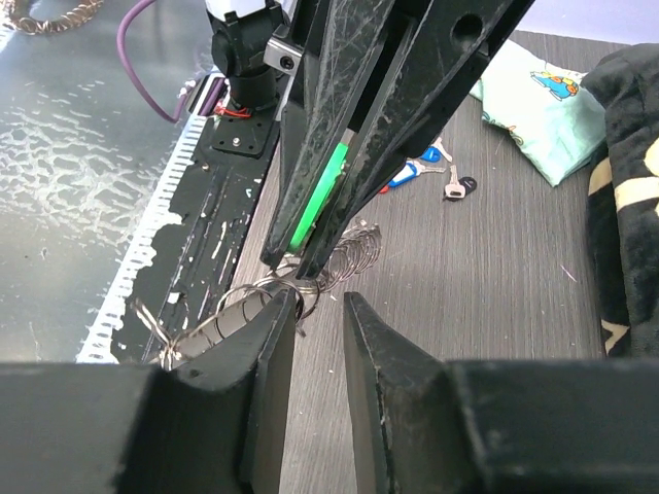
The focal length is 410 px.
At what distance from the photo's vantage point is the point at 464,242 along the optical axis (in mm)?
480

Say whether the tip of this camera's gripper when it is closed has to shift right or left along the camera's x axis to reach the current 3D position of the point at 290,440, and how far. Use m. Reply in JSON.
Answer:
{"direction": "left", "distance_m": 0.029}

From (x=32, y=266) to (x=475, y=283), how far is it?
19.95 inches

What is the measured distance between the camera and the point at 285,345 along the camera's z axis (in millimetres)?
119

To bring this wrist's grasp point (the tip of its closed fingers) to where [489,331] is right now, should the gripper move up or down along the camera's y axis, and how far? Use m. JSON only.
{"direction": "down", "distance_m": 0.068}

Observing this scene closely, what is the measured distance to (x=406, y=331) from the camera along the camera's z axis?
0.432m

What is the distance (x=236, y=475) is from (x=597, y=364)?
2.23 inches

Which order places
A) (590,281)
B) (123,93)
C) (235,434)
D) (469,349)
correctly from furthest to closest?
(123,93) → (590,281) → (469,349) → (235,434)

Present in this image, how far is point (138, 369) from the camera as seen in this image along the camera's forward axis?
3.5cm

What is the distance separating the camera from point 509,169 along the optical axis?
527 millimetres

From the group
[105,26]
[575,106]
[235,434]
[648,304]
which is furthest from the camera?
[105,26]

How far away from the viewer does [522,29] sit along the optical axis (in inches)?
26.05

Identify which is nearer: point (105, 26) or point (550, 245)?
point (550, 245)

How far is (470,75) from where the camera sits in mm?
139

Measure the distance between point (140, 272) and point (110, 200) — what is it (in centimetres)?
11.2

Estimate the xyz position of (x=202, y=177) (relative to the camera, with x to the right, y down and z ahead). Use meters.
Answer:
(-0.155, -0.095, 0.516)

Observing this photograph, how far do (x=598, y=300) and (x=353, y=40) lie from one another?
0.467 metres

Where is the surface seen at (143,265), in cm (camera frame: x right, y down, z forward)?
(-20.7, 1.5, 46.2)

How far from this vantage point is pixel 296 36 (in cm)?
16.0

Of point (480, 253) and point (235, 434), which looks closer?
point (235, 434)

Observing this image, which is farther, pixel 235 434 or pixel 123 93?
pixel 123 93

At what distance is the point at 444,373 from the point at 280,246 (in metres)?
0.078

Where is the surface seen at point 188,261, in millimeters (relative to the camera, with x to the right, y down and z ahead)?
(-155, 12, 465)

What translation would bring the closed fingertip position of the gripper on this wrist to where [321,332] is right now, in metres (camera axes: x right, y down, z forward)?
(0.000, 0.069, 0.281)

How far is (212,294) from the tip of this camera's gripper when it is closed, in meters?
0.324

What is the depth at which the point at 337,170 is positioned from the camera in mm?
112

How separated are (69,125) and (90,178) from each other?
0.104m
